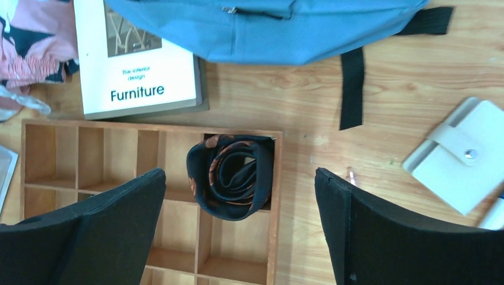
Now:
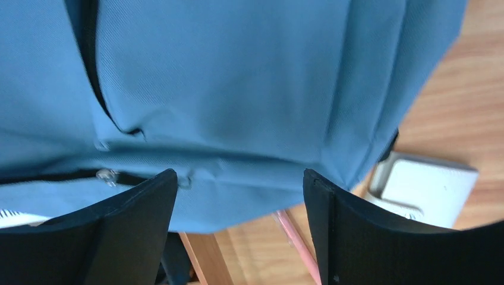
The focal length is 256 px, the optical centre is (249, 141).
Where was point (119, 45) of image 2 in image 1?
out of view
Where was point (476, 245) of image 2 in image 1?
on the gripper
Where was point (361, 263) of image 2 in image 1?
on the gripper
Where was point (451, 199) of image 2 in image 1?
out of view
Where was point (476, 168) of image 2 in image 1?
out of view
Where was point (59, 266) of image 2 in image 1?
on the gripper
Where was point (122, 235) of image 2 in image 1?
on the gripper
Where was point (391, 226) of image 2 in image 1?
on the gripper
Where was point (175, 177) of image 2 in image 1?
on the gripper
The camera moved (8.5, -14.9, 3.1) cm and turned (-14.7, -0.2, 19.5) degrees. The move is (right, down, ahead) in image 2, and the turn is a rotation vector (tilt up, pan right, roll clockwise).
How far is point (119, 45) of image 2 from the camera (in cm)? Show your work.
Match in image 1: out of view, so can't triangulate
Estimated depth: about 14.6 cm
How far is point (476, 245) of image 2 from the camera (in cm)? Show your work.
Match in image 1: it moves with the camera, so can't triangulate
Estimated depth: about 3.9 cm
